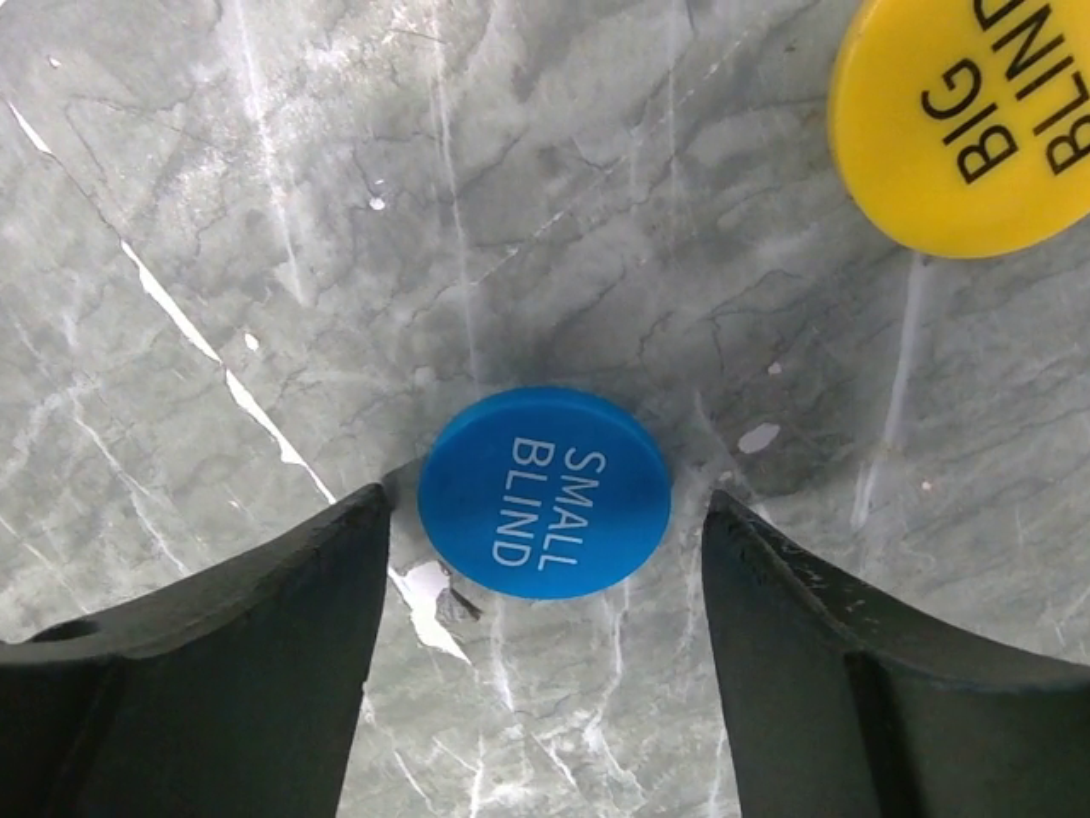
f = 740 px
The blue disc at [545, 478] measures 5 cm across.
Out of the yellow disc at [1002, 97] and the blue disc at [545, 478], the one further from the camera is the blue disc.
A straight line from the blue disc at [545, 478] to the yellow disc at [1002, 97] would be 10 cm long.
